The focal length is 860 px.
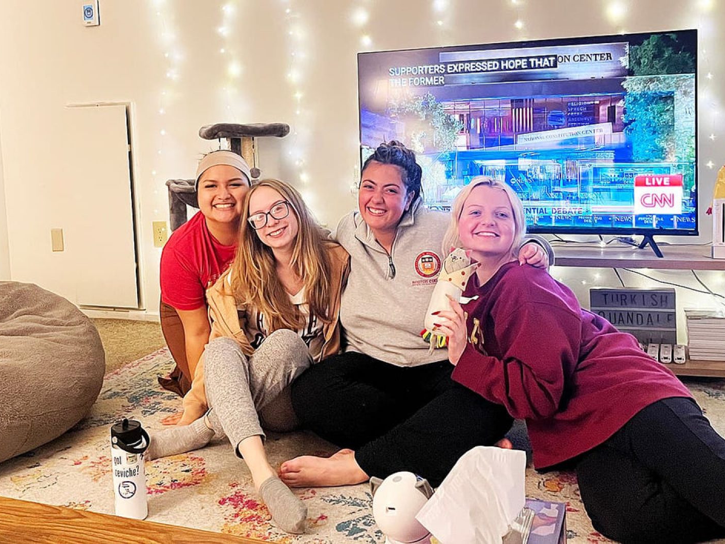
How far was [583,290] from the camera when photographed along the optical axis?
3422 millimetres

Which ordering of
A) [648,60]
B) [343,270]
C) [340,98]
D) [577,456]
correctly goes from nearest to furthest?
[577,456]
[343,270]
[648,60]
[340,98]

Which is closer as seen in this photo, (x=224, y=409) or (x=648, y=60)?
(x=224, y=409)

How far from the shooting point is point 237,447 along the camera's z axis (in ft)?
6.76

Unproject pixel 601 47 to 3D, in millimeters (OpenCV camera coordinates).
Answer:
(842, -790, 2993)

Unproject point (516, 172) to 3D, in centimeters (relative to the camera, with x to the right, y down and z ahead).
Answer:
(57, -37, 315)

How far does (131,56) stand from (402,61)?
1.51 m

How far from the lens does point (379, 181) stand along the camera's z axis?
2332 mm

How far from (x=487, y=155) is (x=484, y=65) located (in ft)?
1.08

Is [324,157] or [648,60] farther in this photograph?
[324,157]

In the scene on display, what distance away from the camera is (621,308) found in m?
3.11

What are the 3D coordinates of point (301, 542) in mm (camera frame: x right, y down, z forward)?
(-128, 575, 1831)

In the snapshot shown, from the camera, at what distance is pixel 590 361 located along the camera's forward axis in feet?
6.49

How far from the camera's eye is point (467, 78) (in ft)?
10.4

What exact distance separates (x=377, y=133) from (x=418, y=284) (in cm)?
116

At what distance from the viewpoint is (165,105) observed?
13.3 feet

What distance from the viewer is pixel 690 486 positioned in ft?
5.49

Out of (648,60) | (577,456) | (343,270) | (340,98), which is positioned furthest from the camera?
(340,98)

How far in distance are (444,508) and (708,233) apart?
8.27 feet

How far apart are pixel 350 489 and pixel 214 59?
2.45 meters

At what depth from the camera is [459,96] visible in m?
3.20

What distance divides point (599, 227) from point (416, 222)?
0.99 metres

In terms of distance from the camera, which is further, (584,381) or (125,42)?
(125,42)
